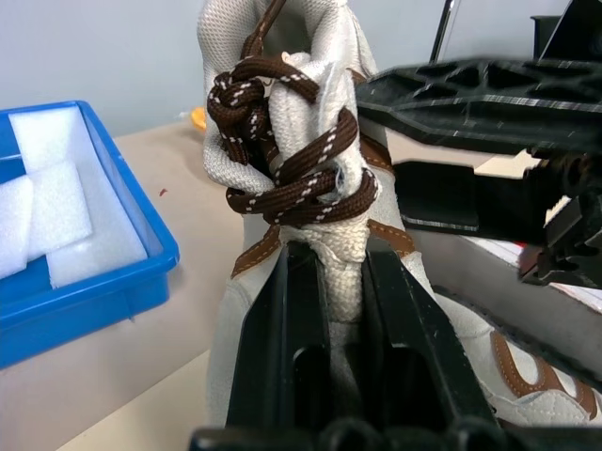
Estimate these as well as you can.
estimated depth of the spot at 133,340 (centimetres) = 27
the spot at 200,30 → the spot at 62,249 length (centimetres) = 28
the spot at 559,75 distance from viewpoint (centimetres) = 9
